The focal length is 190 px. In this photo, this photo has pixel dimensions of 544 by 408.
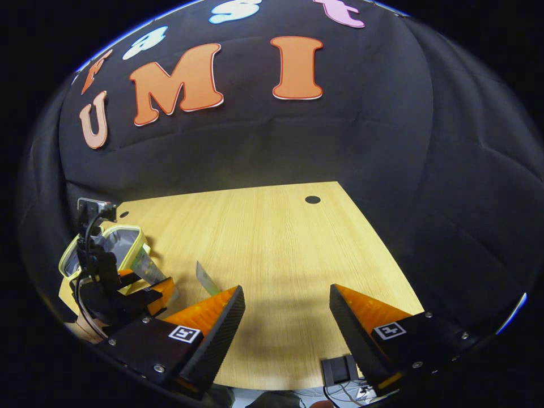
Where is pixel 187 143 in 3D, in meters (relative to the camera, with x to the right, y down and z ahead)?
(-0.312, -0.252, 0.583)

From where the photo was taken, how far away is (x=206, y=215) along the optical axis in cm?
59.6

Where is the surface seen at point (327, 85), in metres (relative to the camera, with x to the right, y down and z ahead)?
(0.173, -0.442, 0.456)

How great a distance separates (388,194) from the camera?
656 mm

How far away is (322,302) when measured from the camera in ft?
0.956

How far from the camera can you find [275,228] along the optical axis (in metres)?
0.509

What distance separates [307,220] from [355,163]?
36.1 centimetres

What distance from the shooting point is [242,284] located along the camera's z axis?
0.349 metres

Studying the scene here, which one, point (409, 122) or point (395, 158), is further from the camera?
point (395, 158)

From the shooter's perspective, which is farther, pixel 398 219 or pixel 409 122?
pixel 398 219

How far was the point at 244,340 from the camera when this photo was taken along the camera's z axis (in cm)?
23.1

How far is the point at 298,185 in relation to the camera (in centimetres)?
72.9

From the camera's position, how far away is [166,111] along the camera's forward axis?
1.571ft

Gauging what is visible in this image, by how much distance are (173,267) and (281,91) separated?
26.01 inches

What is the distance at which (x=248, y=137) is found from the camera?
0.589 metres

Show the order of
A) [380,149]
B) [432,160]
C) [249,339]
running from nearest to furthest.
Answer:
[249,339], [432,160], [380,149]

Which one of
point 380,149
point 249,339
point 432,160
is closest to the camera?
point 249,339

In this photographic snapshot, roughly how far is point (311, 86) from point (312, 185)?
0.433 m

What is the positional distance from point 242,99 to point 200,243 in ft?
1.692

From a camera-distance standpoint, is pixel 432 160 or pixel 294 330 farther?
pixel 432 160

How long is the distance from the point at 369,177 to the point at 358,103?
357 millimetres

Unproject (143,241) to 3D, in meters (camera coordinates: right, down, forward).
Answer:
(-0.379, 0.118, 0.423)

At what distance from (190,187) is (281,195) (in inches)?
15.49
